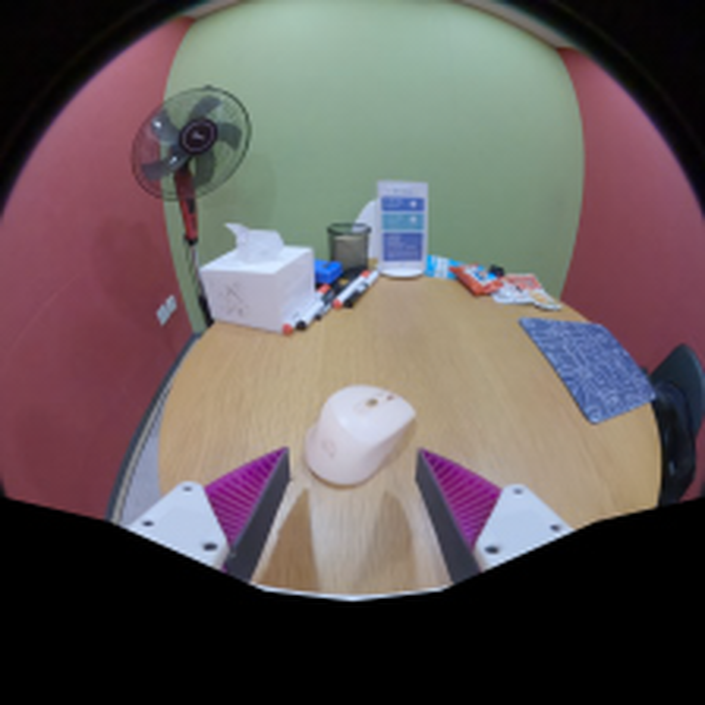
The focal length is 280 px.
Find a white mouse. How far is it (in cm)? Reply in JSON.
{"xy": [357, 426], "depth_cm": 21.4}
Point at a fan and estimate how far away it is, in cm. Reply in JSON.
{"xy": [196, 155], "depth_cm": 59.6}
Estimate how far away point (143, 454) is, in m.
0.950
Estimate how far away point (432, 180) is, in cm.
107.6
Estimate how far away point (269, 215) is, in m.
1.157
